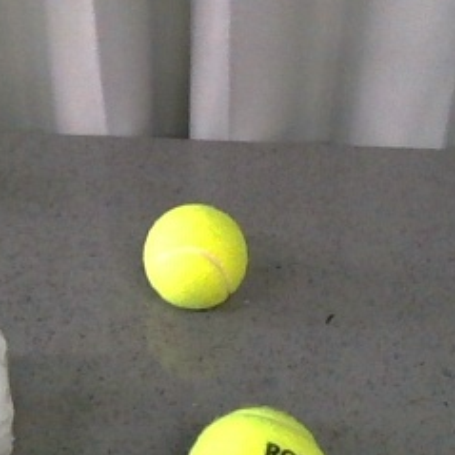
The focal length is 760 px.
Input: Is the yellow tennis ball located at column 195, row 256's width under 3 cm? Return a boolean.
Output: false
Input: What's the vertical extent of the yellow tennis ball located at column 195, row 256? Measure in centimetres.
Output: 6.2 cm
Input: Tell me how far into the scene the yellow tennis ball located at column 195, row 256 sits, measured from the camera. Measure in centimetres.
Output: 47.3 cm
